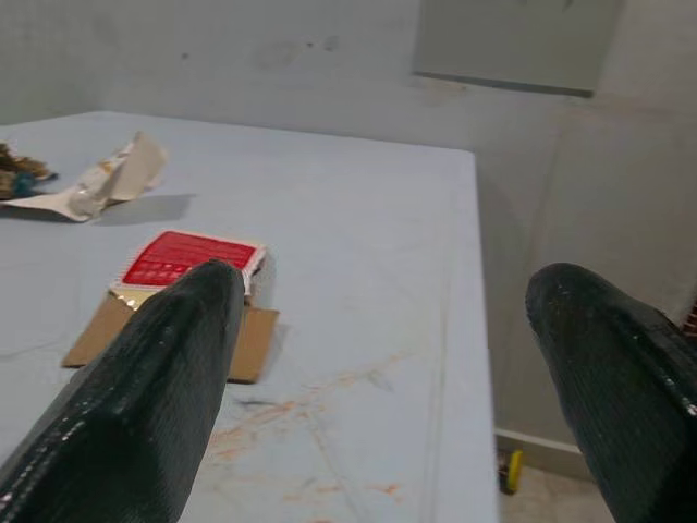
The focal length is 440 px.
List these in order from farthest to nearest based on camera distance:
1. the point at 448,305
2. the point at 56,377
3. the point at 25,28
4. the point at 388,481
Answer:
the point at 25,28 → the point at 448,305 → the point at 56,377 → the point at 388,481

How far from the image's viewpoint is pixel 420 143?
859mm

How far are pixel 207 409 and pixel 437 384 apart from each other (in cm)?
20.1

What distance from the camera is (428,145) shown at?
857mm

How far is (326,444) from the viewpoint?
0.708 ft

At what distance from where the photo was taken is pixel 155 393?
62mm

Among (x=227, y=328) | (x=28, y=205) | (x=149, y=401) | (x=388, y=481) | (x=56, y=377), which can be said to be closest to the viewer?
(x=149, y=401)

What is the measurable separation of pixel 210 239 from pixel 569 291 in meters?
0.314

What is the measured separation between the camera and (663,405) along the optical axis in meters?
0.061

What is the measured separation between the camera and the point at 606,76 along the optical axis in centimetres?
75.5

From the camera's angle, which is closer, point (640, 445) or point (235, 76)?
point (640, 445)

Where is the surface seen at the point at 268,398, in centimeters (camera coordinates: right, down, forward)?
(-4.3, 7.7, 23.9)

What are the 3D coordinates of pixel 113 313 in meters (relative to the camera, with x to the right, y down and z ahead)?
(-0.145, 0.036, 0.271)

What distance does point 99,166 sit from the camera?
416mm

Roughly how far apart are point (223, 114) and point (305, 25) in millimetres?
235

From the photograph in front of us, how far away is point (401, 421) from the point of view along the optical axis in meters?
0.233

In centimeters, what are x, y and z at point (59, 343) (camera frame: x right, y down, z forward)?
(-17.1, 5.2, 25.9)

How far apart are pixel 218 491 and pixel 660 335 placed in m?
0.183

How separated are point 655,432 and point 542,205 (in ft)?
2.767

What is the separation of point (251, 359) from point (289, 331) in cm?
4.1

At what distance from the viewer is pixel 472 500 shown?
19.4cm

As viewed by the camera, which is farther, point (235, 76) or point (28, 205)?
point (235, 76)

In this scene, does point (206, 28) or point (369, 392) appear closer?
point (369, 392)
